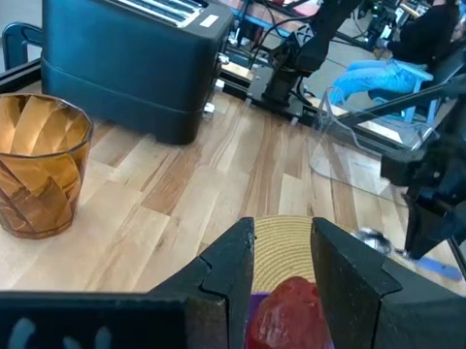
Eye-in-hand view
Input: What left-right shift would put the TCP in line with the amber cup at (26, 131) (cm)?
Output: My estimate is 22.9 cm left.
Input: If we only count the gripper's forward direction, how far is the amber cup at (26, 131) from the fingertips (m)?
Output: 0.193 m or so.
